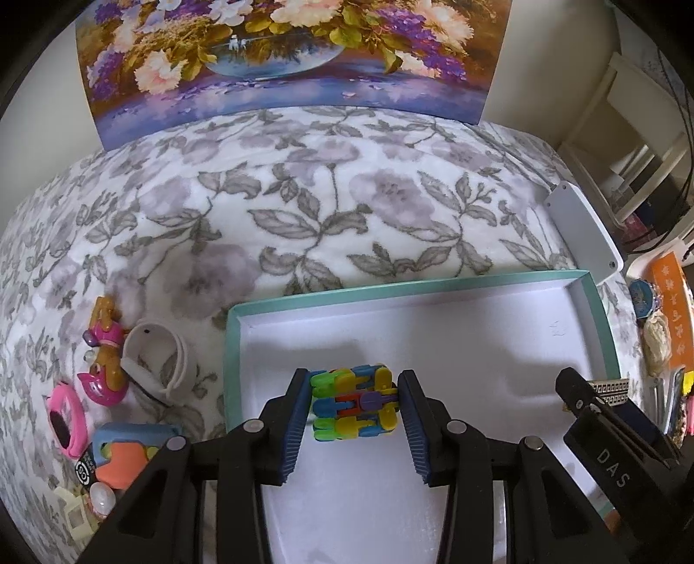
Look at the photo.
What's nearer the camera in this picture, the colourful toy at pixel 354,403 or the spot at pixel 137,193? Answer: the colourful toy at pixel 354,403
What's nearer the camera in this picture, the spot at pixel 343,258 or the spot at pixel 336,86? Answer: the spot at pixel 343,258
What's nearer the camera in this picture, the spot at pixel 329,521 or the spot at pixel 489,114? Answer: the spot at pixel 329,521
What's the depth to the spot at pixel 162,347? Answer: 5.9 in
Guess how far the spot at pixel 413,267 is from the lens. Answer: 7.4 in
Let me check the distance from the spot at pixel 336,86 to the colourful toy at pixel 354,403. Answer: 13.3 in
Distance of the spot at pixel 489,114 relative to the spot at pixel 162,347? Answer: 20.9 in
